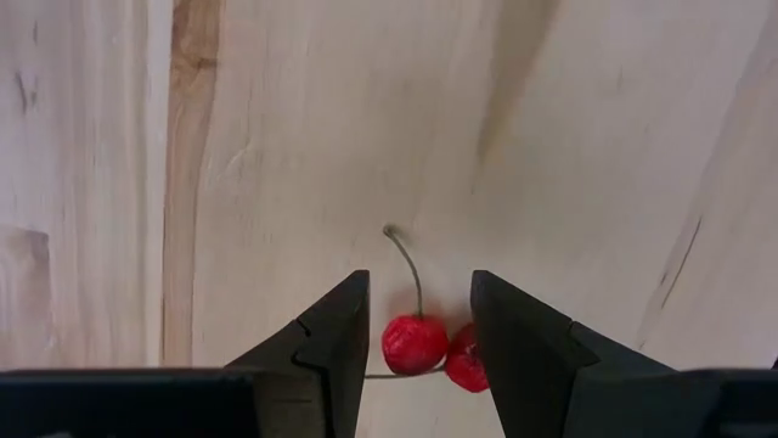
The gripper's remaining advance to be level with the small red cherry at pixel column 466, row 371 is 1 cm.
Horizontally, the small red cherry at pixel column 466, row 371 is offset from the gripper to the right.
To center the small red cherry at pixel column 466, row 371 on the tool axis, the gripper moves 2 cm to the right and 4 cm down.
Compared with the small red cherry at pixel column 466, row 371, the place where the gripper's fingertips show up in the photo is higher.
